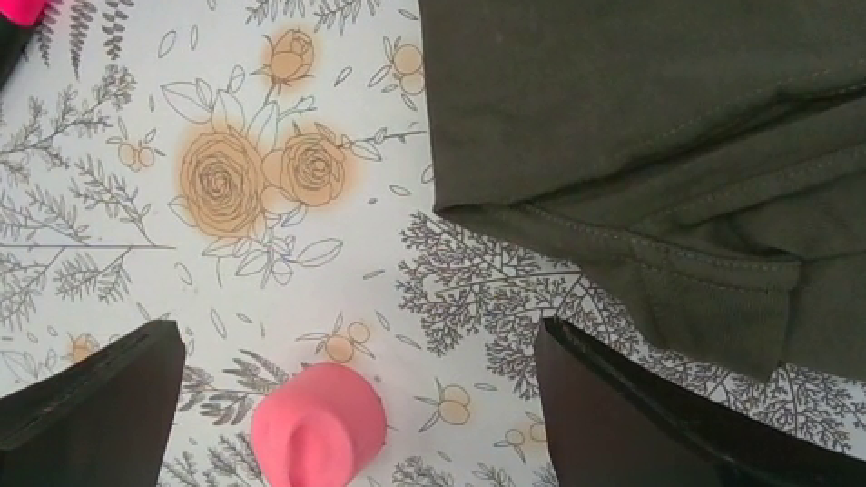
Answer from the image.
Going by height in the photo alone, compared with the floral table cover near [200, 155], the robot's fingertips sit lower.
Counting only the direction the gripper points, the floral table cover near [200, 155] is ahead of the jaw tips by 12.2 cm.
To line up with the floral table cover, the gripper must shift left.
